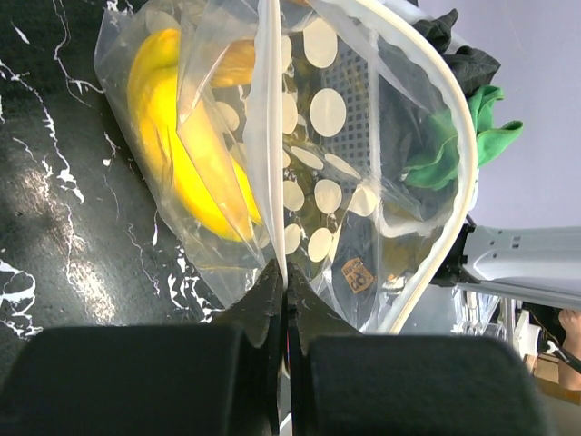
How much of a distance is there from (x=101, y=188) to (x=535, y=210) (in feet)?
2.563

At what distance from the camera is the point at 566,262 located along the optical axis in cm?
40.6

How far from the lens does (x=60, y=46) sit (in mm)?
251

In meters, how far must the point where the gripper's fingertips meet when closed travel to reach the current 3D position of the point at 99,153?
0.207

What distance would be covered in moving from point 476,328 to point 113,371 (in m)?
1.189

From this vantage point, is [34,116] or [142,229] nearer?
[34,116]

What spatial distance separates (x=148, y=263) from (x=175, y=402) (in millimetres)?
303

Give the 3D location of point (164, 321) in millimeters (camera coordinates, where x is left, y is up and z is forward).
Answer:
(117, -91, 323)

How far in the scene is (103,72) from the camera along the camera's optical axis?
27.0 cm

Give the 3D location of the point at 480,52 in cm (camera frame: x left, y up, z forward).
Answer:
(-26.8, 24.0, 49.7)

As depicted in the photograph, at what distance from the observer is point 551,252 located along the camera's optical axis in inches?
16.49

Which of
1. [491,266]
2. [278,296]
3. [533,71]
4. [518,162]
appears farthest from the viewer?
[518,162]

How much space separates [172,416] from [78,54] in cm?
30.8

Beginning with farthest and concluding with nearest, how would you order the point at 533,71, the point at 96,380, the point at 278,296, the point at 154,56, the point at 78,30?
the point at 533,71, the point at 78,30, the point at 154,56, the point at 278,296, the point at 96,380

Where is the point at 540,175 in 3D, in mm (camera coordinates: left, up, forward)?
(-485, 89, 683)

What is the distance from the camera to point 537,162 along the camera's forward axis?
67.5 cm

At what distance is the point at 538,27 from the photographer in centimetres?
59.0

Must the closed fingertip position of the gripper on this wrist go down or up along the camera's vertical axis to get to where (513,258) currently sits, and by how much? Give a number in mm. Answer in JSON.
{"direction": "down", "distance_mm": 28}

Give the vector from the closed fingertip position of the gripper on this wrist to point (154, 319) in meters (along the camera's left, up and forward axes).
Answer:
(0.121, -0.069, 0.167)

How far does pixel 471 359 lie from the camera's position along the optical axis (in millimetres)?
33

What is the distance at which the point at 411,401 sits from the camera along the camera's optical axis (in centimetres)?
3.0

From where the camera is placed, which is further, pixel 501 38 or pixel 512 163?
pixel 512 163

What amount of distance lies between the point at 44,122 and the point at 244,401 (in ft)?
0.919

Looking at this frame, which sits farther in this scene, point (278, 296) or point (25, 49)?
point (25, 49)

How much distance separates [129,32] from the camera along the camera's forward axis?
274 mm

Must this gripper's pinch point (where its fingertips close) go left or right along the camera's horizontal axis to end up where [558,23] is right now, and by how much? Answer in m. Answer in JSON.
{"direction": "right", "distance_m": 0.438}

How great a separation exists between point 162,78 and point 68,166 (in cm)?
10.1
